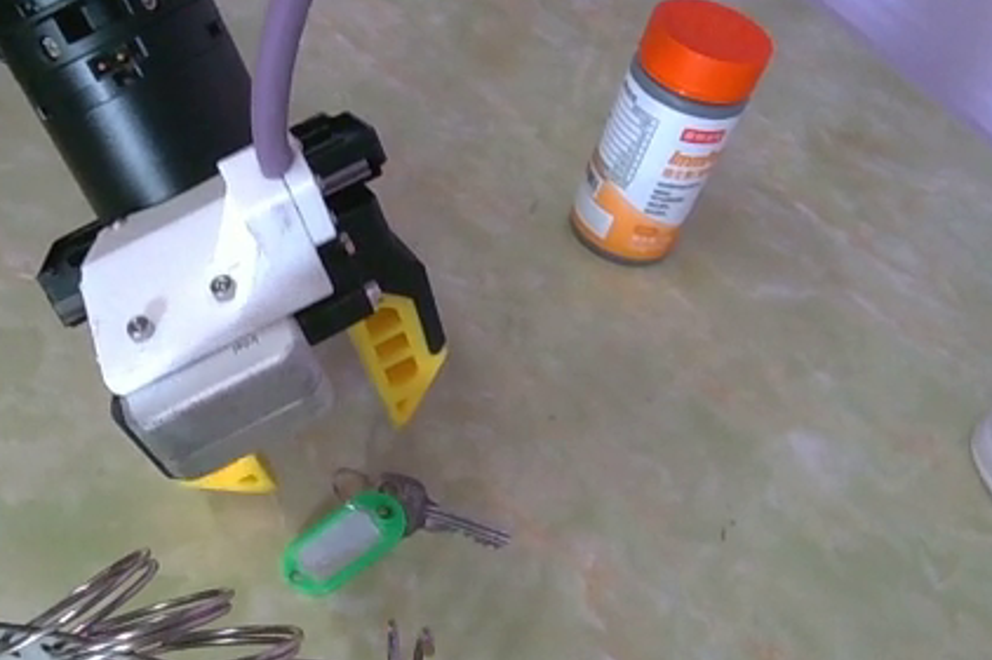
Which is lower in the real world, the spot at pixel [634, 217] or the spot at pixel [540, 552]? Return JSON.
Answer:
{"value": "spot at pixel [540, 552]"}
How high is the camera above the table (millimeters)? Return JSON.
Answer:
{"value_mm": 272}
